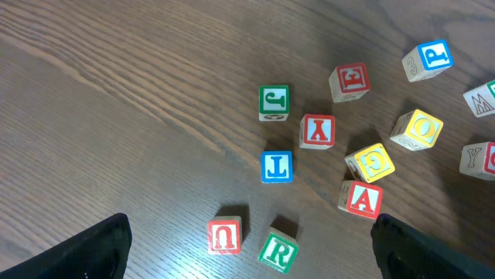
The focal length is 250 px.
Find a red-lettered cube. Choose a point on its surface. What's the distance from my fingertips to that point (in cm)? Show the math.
Where the fingertips would meet: pixel (246, 229), depth ≈ 9.5 cm
Red-lettered cube: pixel (224, 225), depth ≈ 23.5 cm
Ahead = object depth − fingertip depth = 23.5 − 9.5 = 14.0 cm
Right of the fingertips ≈ -2.2 cm
Down from the fingertips ≈ 4.7 cm
Straight-line distance = √(ahead² + right² + down²) = √(14.0² + (-2.2)² + 4.7²) = 14.9 cm
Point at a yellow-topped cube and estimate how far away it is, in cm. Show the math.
Location: (370, 163)
Edge pixels: (352, 173), (387, 155)
Apparent span = √((387 − 352)² + (173 − 155)²) = 39 px
Physical span ≈ 3.7 cm
Depth = focal length × physical span / apparent span = 250 × 3.7 / 39 = 23.7 cm
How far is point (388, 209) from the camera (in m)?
0.260
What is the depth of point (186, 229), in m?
0.266
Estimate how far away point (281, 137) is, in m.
0.277
